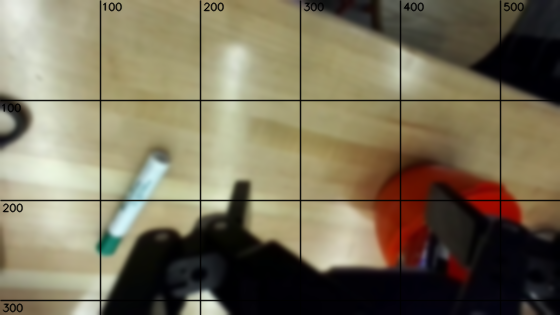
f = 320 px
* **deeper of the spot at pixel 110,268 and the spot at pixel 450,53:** the spot at pixel 450,53
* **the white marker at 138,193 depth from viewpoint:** 0.279 meters
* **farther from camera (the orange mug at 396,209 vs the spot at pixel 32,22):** the orange mug at 396,209
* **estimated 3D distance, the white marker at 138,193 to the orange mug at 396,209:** 0.243 meters
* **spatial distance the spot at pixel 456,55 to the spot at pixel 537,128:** 0.364 meters
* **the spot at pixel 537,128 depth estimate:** 0.368 meters
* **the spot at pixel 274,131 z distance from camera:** 0.295 meters
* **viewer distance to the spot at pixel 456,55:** 0.675 meters
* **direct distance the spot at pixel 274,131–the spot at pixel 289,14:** 0.100 meters
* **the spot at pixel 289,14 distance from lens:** 0.247 meters
